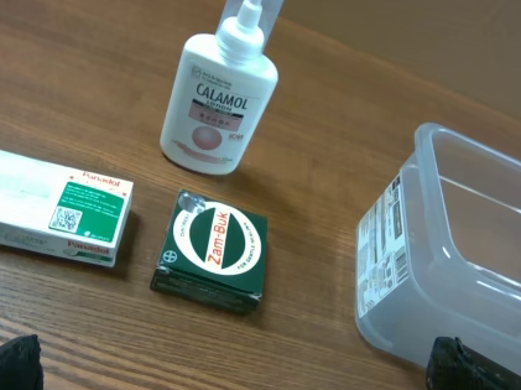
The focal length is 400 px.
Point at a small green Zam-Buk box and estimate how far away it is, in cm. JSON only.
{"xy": [209, 265], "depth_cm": 22.8}
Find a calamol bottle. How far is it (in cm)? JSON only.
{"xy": [227, 76], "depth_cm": 24.3}
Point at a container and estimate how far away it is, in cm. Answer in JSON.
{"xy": [490, 244], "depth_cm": 32.5}
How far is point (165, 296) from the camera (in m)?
0.237
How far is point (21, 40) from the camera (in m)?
0.341
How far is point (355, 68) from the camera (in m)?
0.528
